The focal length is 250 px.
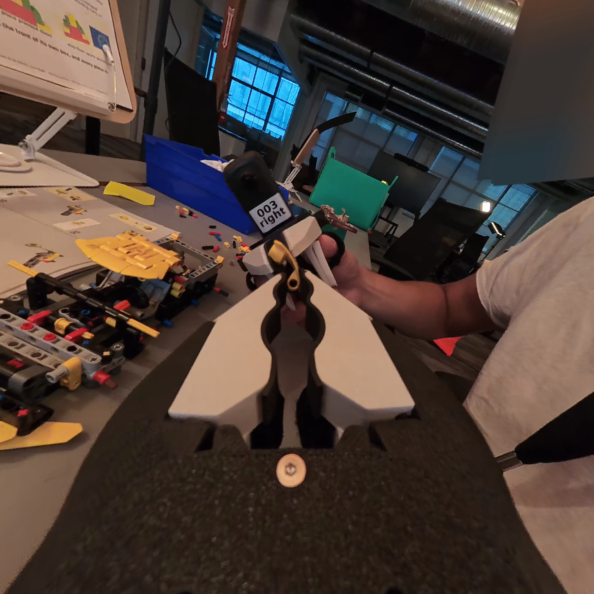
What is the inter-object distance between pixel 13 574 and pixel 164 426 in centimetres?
12.6

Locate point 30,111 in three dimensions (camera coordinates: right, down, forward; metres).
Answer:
(-2.626, -1.830, 2.459)

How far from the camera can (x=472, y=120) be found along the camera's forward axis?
15.675ft

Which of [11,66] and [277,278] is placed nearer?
[277,278]

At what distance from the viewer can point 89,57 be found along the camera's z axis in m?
0.371

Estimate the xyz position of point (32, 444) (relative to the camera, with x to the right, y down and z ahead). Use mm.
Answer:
(-141, 79, 133)

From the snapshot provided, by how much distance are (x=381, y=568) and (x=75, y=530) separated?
5.3 centimetres

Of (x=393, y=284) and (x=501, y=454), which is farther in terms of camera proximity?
(x=393, y=284)

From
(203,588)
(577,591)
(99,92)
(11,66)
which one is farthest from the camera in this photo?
(99,92)

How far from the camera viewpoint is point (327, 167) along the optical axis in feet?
4.527

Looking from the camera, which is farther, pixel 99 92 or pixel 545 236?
pixel 99 92

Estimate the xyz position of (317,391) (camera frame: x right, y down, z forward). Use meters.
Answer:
(0.006, 0.028, 0.073)

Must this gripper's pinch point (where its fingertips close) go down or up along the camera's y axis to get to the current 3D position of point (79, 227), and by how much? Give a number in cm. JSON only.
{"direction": "up", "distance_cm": 7.6}

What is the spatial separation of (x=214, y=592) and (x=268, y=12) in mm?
6534

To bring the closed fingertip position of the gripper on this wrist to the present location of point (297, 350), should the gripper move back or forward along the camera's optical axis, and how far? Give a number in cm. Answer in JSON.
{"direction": "forward", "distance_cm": 14.4}

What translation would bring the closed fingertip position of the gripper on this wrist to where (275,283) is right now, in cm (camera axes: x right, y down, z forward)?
(-1.0, 0.8, -3.4)

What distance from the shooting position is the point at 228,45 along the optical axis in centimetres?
347.3

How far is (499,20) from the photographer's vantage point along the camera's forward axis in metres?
2.389

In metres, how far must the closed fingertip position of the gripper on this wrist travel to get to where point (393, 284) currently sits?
0.255

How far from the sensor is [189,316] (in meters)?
0.271

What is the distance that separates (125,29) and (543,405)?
18.476 feet

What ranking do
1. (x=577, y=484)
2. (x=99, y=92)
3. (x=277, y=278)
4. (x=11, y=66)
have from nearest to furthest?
(x=277, y=278) < (x=577, y=484) < (x=11, y=66) < (x=99, y=92)

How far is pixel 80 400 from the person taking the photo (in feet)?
0.539

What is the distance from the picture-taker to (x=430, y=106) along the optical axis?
4961 mm

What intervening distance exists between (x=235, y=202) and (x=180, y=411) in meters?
0.529

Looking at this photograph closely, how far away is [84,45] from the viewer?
0.363 m
